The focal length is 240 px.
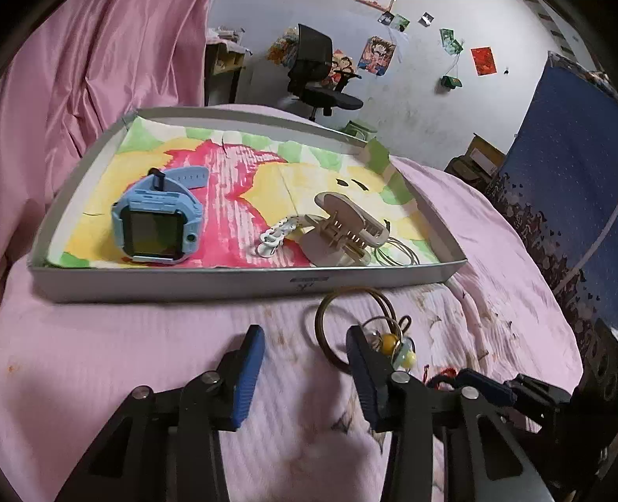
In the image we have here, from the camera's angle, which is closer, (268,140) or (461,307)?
(461,307)

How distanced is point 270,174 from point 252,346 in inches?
7.25

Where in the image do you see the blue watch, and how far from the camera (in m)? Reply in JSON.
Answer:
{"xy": [158, 221], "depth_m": 0.106}

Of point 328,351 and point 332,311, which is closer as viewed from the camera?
point 328,351

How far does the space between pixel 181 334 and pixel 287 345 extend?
5.4 cm

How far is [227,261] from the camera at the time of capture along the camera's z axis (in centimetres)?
14.8

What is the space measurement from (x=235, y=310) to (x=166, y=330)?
3.9 centimetres

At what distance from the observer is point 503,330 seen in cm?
18.3

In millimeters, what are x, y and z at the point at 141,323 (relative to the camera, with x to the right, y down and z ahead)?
(-84, 35, 96)

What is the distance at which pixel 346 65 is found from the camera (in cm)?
155.9

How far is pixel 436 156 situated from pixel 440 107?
58.0cm

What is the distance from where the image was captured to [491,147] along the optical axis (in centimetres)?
120.4

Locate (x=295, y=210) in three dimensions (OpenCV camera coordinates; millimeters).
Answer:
(-12, -35, 207)

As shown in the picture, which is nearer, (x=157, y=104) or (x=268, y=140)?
(x=268, y=140)

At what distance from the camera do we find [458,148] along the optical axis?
2147mm

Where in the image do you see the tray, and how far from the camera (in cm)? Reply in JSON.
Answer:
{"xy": [246, 278], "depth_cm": 11.5}

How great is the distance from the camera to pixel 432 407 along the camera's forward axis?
60 millimetres

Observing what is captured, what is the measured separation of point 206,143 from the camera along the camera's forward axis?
24.1 centimetres

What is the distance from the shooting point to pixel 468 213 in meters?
0.437
